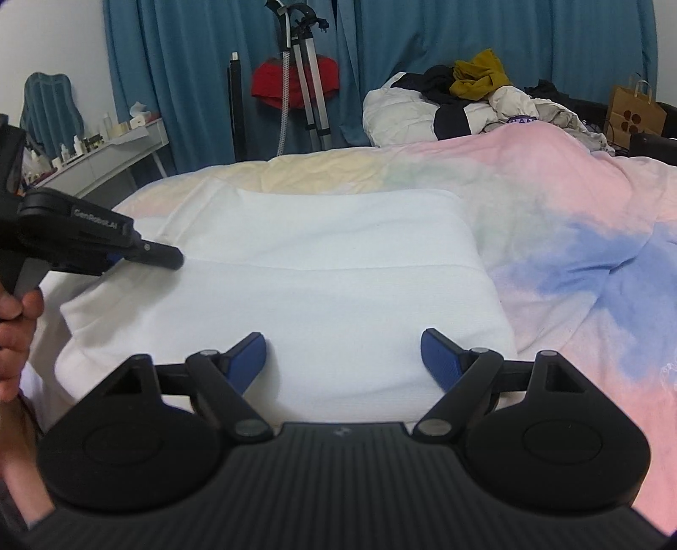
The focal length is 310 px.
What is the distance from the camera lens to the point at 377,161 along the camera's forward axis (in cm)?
46.8

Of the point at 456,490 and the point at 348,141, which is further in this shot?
the point at 348,141

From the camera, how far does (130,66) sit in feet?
4.143

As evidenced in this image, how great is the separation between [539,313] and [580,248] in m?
0.114

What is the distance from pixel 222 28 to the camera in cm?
115.3

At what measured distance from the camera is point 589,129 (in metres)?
0.958

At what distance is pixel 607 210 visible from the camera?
281mm

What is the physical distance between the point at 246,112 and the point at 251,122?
2.28 inches

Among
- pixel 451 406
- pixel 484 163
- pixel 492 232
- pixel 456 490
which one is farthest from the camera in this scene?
pixel 484 163

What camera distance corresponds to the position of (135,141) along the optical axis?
1.234 meters

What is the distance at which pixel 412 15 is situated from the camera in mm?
1044

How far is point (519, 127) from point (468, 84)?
0.606 metres

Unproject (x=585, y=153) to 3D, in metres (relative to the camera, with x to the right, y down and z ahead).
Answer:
(0.391, -0.183, 0.375)

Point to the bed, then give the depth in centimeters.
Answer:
(571, 237), 26.1 centimeters

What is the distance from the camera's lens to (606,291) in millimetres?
210

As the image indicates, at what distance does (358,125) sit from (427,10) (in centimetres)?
67.0

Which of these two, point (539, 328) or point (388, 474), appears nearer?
point (388, 474)

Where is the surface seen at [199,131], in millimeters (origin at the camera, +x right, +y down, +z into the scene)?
(-810, -754, 1517)
